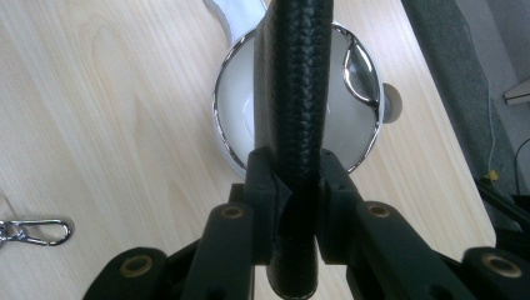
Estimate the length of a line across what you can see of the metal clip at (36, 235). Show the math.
Actual size ≈ 1.9 cm
Endpoints: (36, 220), (36, 244)
Size in the image = 244 − 220 = 24 px
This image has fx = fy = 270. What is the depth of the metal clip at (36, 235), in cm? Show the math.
Distance from the camera = focal length × actual size ÷ size in the image = 270 × 1.9 ÷ 24 = 21.4 cm
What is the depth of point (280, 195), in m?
0.09
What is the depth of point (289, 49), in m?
0.07
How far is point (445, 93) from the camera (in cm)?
125.8
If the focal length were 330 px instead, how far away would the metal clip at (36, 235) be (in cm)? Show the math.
Distance from the camera = focal length × actual size ÷ size in the image = 330 × 1.9 ÷ 24 = 26.1 cm
